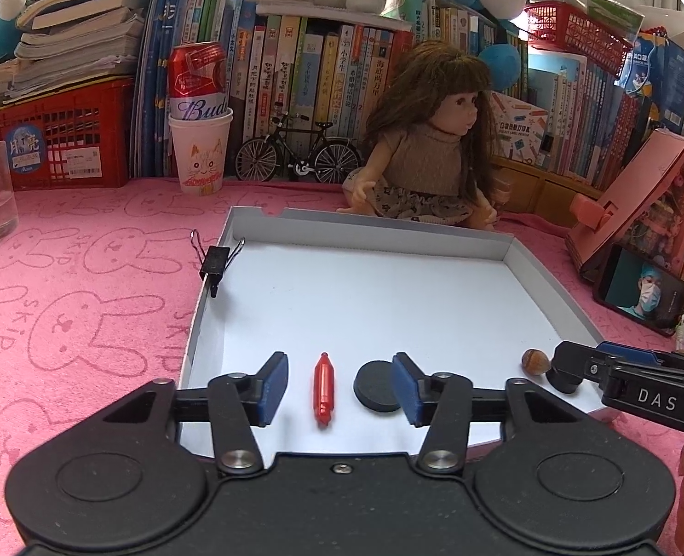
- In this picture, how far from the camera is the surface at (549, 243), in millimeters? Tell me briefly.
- The surface at (549, 243) appears at a camera distance of 458 mm.
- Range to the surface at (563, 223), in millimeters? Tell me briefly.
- In camera coordinates, the surface at (563, 223) has a depth of 508 mm.
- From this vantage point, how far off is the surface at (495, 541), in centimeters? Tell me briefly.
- The range from the camera to the surface at (495, 541) is 3.7 cm.
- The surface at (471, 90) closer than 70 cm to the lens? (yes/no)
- Yes.
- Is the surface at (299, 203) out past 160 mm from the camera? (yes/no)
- Yes.
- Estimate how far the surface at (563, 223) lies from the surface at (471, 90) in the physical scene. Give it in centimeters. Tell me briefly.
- distance from the surface at (471, 90) to the surface at (563, 223) is roughly 33.3 cm
